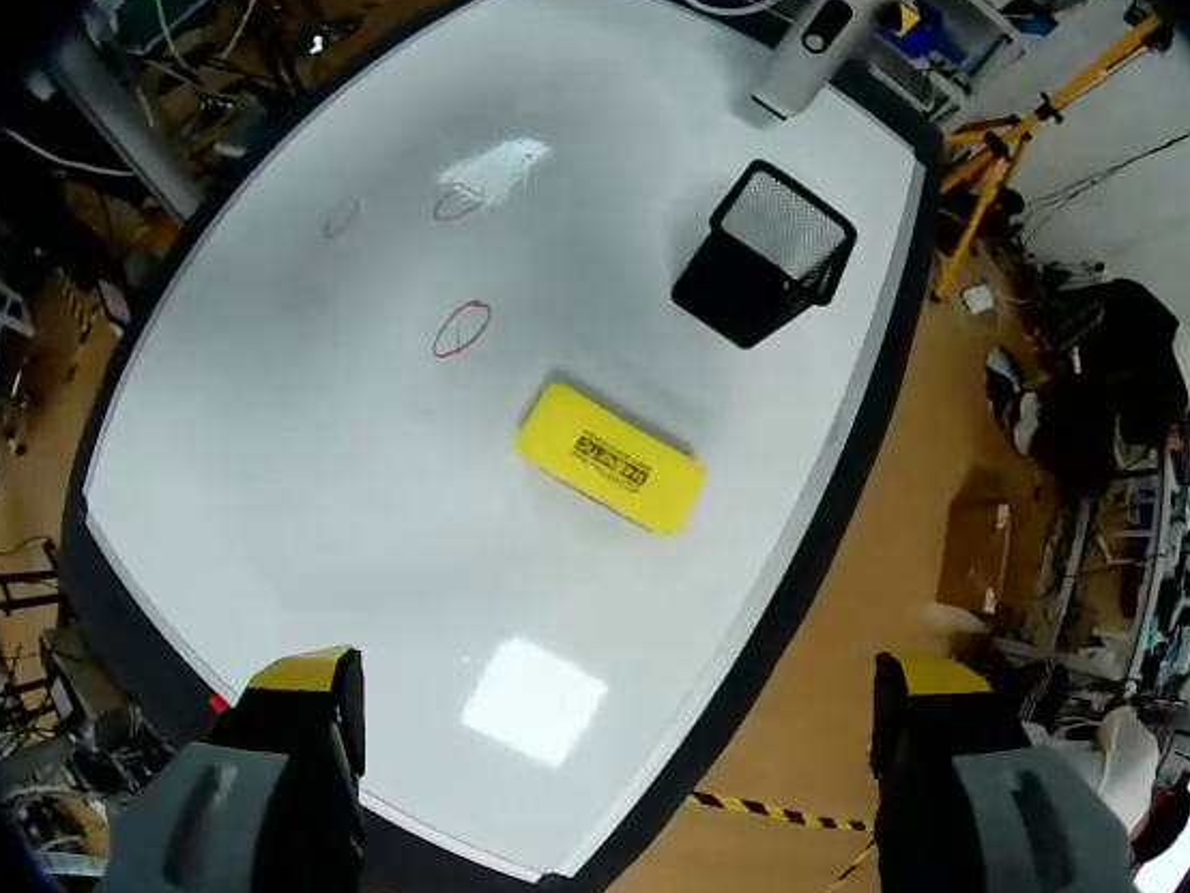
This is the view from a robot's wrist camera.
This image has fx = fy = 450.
object length the yellow magnetic eraser at [576, 441] = 111 mm
depth at the yellow magnetic eraser at [576, 441] = 262 mm
the yellow magnetic eraser at [576, 441] width, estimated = 49 mm
